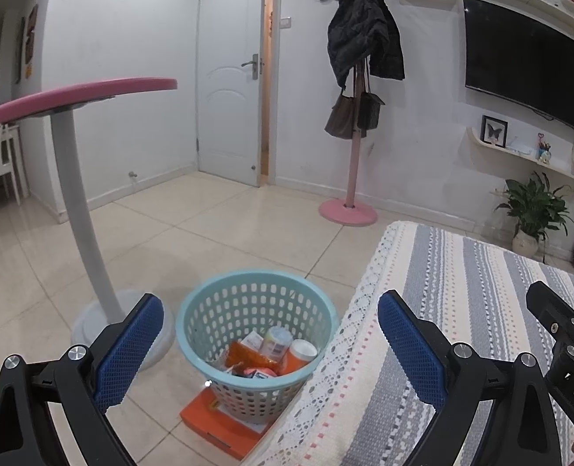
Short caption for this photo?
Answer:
Gripper view of a tiled living room
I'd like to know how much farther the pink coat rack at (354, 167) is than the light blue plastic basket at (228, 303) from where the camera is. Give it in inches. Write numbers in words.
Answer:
thirty-nine inches
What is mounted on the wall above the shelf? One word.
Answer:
Television
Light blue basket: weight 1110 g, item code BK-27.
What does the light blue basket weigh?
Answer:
The light blue basket weighs 1110 g.
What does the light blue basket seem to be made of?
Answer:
Plastic
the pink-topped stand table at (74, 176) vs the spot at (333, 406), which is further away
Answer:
the pink-topped stand table at (74, 176)
